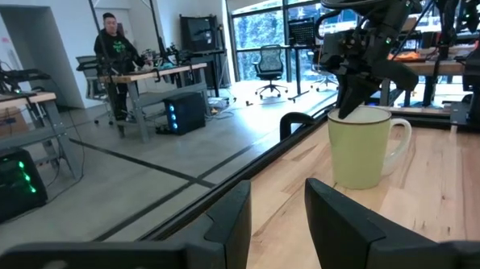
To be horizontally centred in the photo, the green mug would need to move left.
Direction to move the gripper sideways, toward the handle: right.
